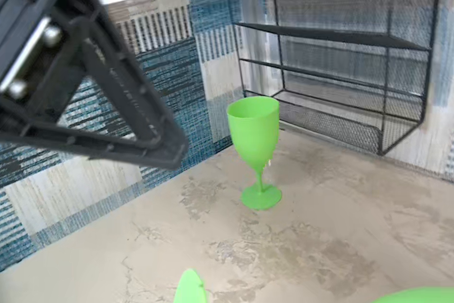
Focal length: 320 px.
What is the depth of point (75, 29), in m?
0.113
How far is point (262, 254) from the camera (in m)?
0.481
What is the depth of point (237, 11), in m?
0.771
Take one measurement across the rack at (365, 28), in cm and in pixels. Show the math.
Physical size ≈ 41.9 cm
Edge pixels: (238, 50), (436, 17)
Apparent size = √((436 - 238)² + (50 - 17)²) = 201 px
